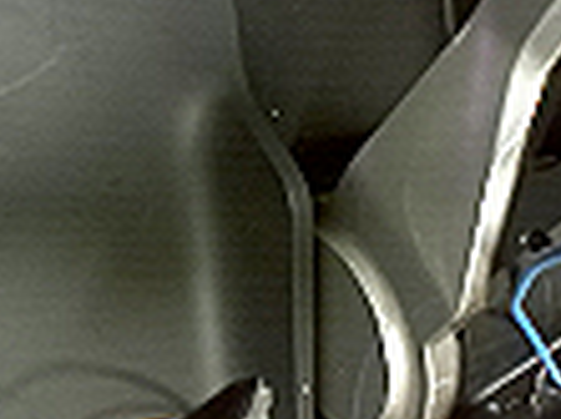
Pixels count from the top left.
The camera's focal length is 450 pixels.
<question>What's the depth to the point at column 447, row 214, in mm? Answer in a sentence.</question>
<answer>The point at column 447, row 214 sits 155 mm from the camera.</answer>
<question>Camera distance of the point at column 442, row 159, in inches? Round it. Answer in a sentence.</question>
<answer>The point at column 442, row 159 appears at a camera distance of 6 in.</answer>
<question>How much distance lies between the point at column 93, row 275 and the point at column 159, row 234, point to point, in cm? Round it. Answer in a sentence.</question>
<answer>In the real scene, the point at column 93, row 275 and the point at column 159, row 234 are separated by 3 cm, point to point.</answer>
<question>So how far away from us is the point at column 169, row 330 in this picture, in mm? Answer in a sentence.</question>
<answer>Relative to the camera, the point at column 169, row 330 sits at a depth of 210 mm.</answer>
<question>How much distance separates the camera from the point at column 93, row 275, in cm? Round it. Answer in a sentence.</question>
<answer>The point at column 93, row 275 is at a depth of 19 cm.</answer>
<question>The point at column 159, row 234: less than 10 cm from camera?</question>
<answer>No.</answer>
